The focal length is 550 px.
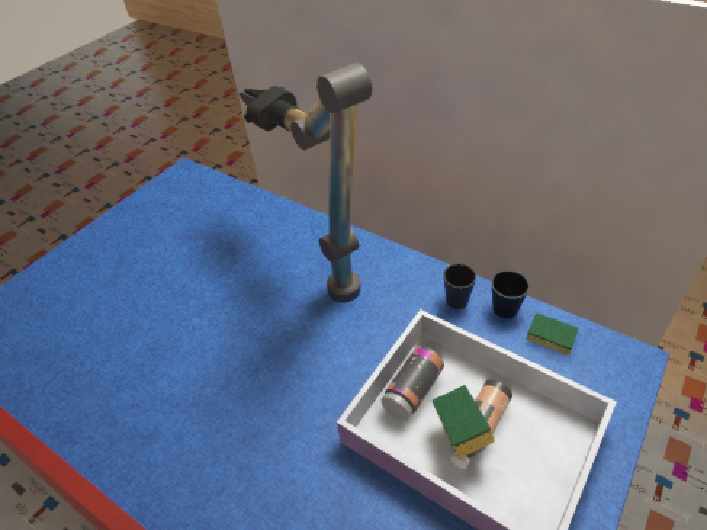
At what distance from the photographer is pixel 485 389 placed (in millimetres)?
1044

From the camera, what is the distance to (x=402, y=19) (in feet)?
4.290

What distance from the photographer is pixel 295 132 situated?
1.085m

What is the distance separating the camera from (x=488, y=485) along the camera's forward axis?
974 mm

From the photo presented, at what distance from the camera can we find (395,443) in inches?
40.89

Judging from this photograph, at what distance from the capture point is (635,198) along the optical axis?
1.269 meters

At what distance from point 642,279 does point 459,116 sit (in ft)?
2.064

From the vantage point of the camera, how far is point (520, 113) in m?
1.294

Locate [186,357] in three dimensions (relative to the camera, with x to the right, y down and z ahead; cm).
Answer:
(-36.0, 19.9, 120.6)

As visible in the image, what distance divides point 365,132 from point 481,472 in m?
1.010

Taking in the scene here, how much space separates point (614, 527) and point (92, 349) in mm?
1085

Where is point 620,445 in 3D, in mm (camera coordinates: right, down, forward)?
(486, 326, 1010)

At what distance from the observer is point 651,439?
1984mm

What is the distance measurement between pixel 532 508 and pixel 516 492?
0.034 meters

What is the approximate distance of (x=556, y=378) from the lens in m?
1.027

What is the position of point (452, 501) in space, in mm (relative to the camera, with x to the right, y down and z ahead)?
(162, 387, 920)

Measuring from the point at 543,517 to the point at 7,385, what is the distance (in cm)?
109.0
